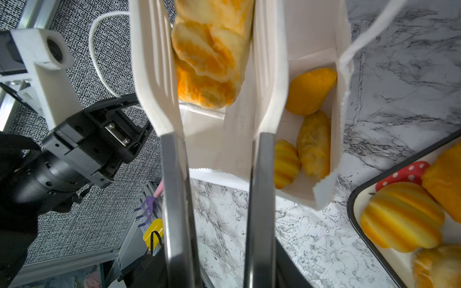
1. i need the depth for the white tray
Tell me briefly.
8.7 inches or so.
